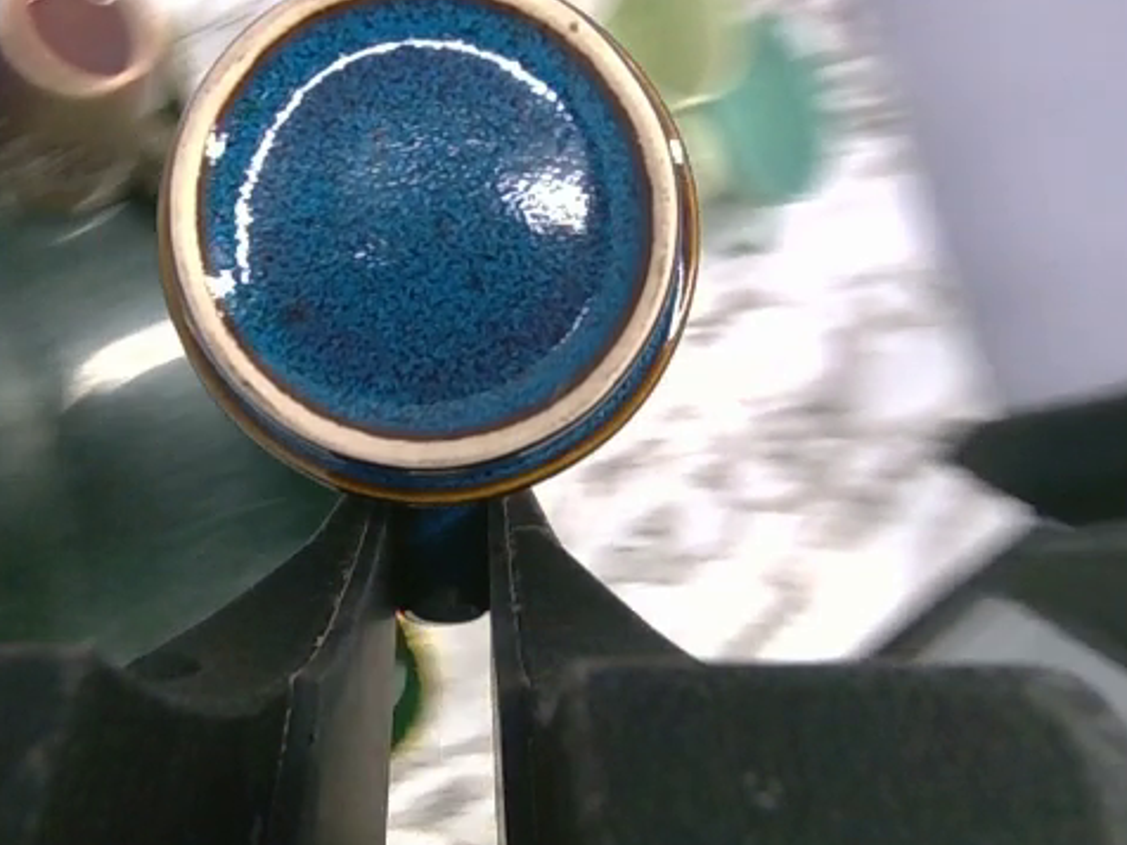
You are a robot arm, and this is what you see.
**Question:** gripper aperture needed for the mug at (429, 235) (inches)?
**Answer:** 2.2 inches

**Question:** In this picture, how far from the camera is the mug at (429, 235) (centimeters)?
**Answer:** 9.6 centimeters

